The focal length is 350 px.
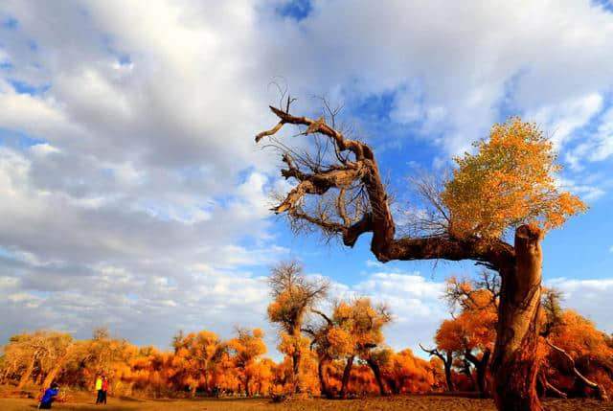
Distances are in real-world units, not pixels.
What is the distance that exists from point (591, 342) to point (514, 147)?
76.7ft

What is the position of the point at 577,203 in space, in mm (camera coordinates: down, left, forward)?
(-46, -6528, 8367)

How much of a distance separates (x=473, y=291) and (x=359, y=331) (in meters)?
11.6

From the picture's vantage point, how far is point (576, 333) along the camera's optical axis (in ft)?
79.9

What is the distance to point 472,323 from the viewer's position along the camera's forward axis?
84.9 feet

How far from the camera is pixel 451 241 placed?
8.80 meters

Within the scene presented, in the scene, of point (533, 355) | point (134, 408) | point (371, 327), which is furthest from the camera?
point (371, 327)

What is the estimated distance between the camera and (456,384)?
42062 mm

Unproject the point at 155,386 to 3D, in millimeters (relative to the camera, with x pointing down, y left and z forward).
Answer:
(24500, 20417, 46938)

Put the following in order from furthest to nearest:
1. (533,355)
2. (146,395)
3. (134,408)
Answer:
(146,395), (134,408), (533,355)

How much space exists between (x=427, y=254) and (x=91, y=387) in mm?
47297

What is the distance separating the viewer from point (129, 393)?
40438 millimetres

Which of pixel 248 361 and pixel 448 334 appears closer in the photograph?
pixel 448 334

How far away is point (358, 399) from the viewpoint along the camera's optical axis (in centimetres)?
2866

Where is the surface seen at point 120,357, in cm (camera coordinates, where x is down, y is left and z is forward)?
(1855, 2269, 4225)

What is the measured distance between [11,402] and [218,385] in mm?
26743

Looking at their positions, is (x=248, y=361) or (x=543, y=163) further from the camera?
(x=248, y=361)

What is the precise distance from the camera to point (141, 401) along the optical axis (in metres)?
31.3

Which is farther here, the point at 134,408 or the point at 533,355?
the point at 134,408

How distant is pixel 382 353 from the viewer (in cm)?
3456

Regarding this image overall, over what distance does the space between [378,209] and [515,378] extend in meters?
4.65

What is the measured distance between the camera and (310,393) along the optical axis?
97.0 feet

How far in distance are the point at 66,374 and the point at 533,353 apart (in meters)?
49.0
